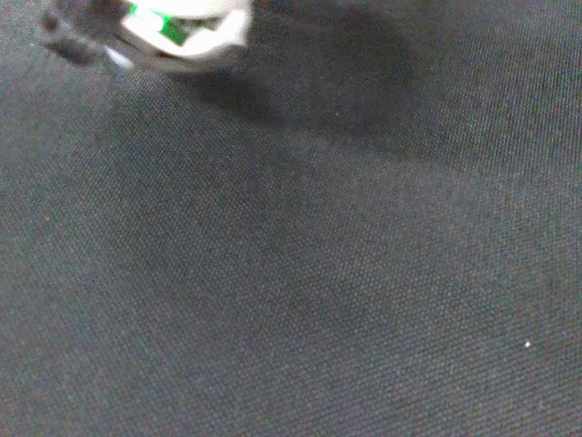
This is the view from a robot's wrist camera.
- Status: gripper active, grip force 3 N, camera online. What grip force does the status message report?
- 3 N
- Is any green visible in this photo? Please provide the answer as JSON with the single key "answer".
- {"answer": "yes"}
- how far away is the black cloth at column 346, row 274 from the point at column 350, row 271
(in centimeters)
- 0.1 centimeters
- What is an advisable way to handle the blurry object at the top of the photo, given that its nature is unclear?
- Grasp it gently and slowly.
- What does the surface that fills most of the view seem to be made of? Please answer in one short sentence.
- It seems to be made of woven fabric.
